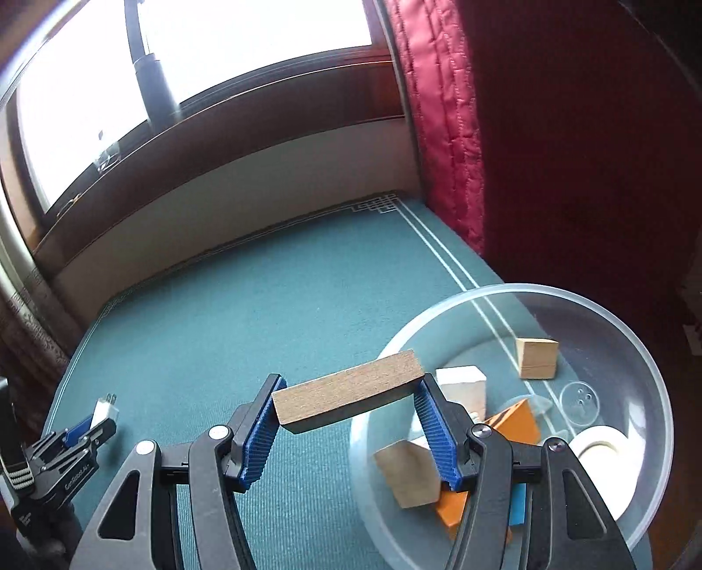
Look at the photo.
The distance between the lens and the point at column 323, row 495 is 142mm.
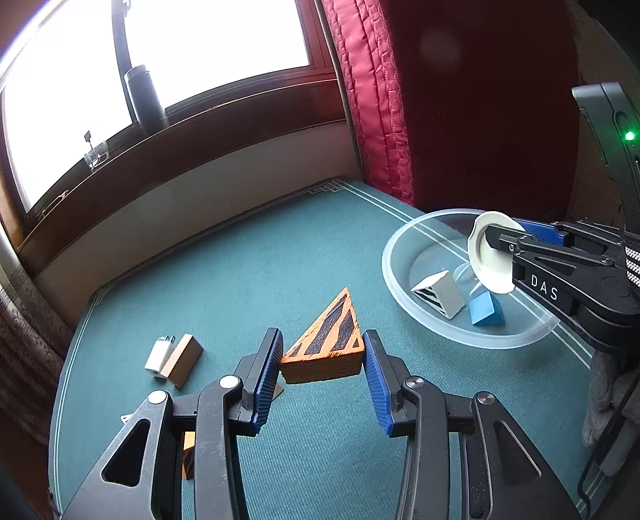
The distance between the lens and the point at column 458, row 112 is 312mm.
